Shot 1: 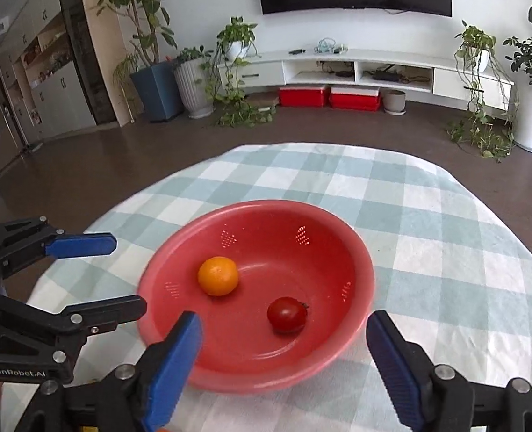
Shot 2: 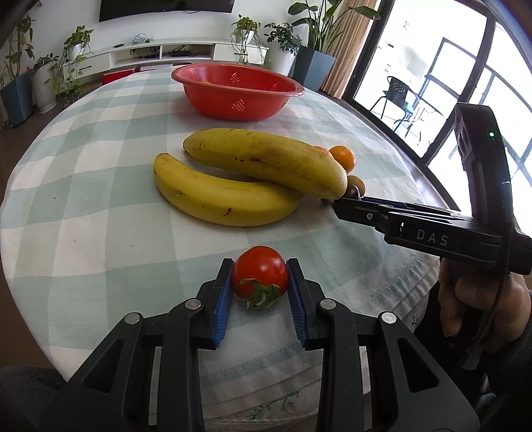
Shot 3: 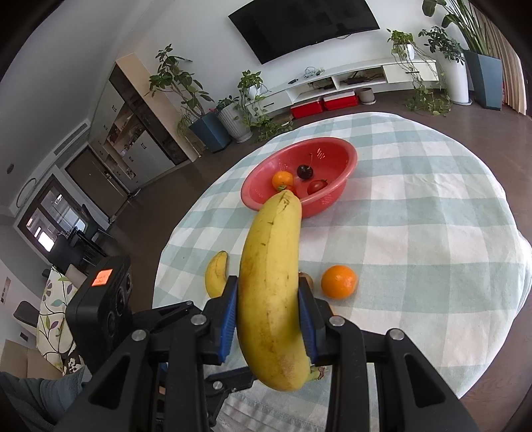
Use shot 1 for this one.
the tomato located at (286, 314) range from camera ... 22.3 cm
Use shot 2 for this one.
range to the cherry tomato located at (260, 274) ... 9.7 cm
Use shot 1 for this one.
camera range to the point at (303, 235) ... 28.3 cm
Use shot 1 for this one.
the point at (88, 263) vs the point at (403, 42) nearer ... The point at (88, 263)
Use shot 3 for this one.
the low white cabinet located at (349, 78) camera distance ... 149.4 cm
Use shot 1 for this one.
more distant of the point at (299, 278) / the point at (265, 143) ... The point at (265, 143)
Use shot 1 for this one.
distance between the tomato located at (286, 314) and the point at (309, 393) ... 6.9 cm
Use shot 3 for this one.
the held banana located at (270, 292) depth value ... 9.7 cm
